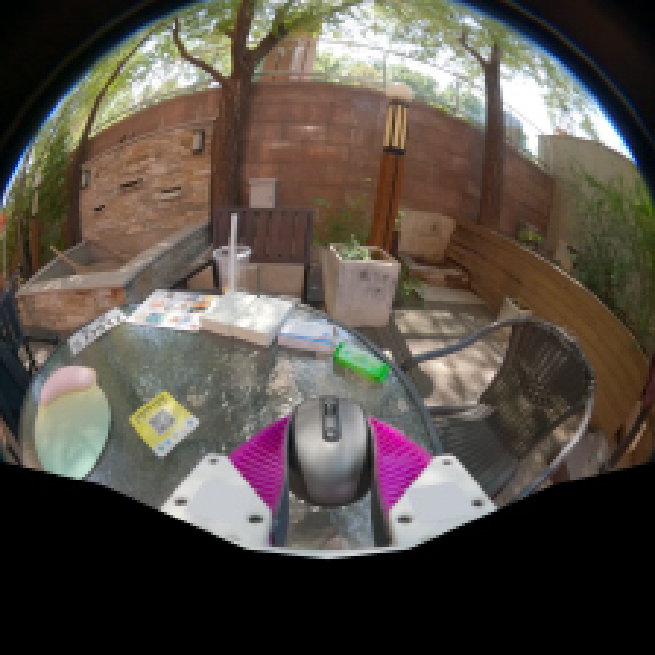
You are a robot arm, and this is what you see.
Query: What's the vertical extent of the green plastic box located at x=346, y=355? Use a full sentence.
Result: In this pose, the height of the green plastic box located at x=346, y=355 is 1.8cm.
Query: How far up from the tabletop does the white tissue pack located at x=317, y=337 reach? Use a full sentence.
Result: The white tissue pack located at x=317, y=337 stands 1.8cm high.
